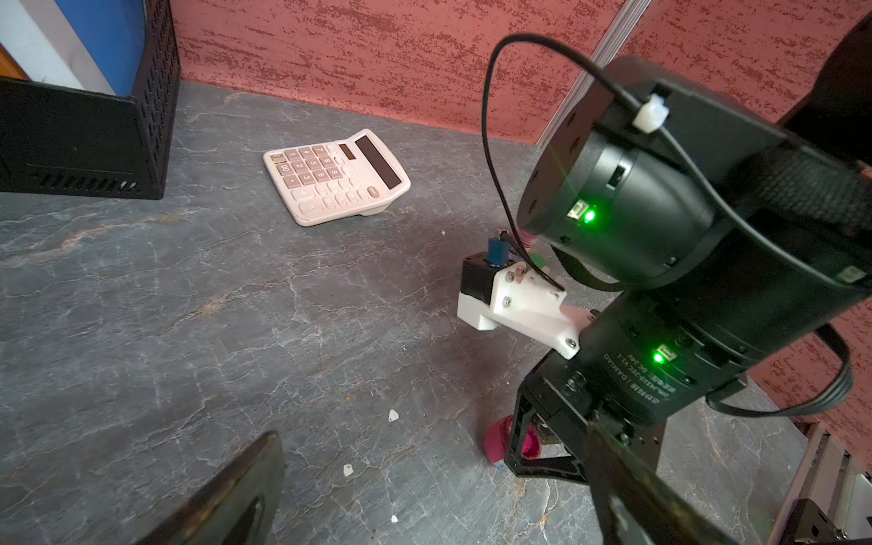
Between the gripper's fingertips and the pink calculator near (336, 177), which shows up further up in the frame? The pink calculator near (336, 177) is further up in the frame.
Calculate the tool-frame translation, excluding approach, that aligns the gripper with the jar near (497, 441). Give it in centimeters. The in-plane displacement from the gripper axis to the jar near (497, 441) amounts to 5.1 centimetres to the right and 13.6 centimetres down.
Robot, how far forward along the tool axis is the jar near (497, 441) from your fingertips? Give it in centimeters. Still 9.8 centimetres.
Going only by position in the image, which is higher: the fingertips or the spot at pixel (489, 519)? In the image, the fingertips appear higher than the spot at pixel (489, 519).
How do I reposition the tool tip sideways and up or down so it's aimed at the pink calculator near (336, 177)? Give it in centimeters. Jog 11.7 centimetres to the left and 1.4 centimetres up.
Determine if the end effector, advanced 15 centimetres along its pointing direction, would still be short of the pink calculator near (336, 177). yes
